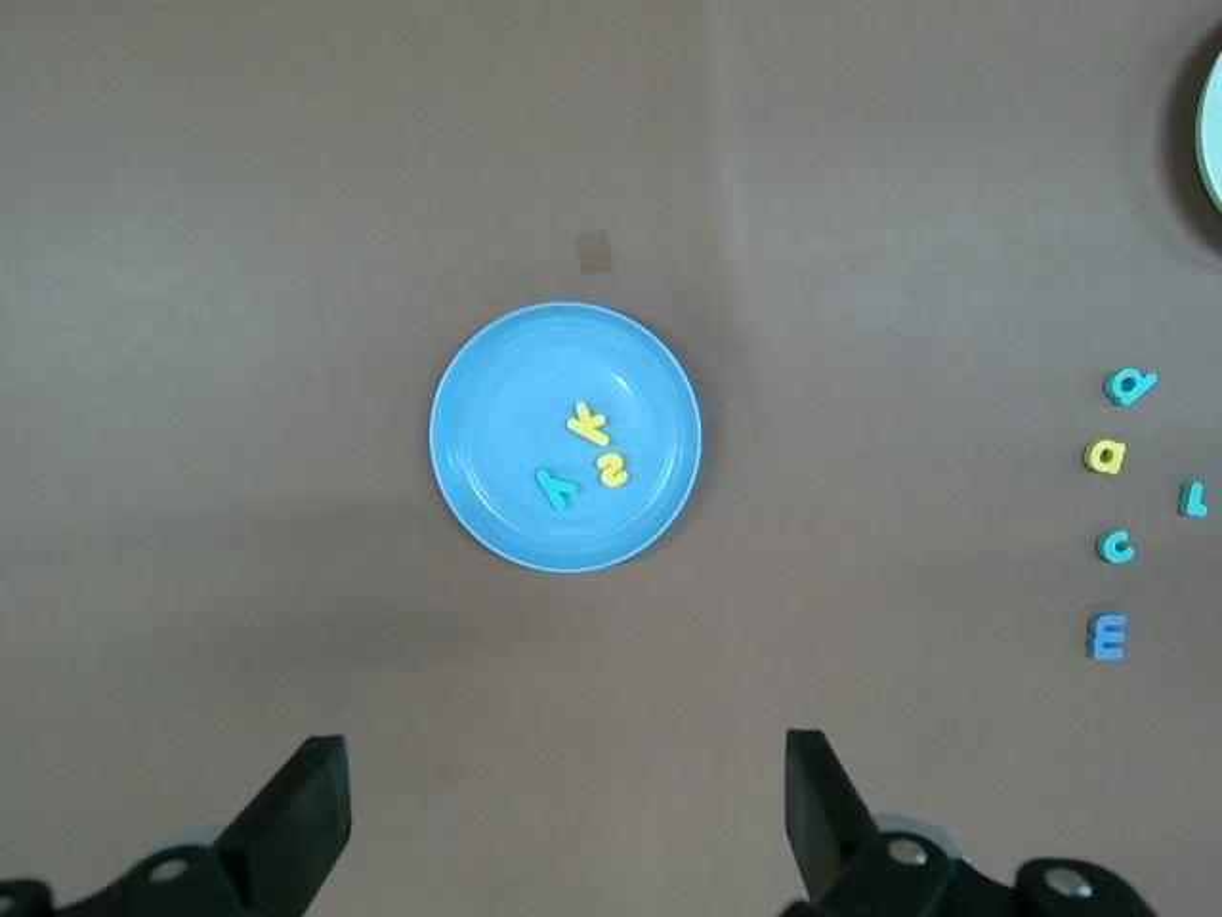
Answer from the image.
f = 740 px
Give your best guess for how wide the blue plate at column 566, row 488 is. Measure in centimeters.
19.7 centimetres
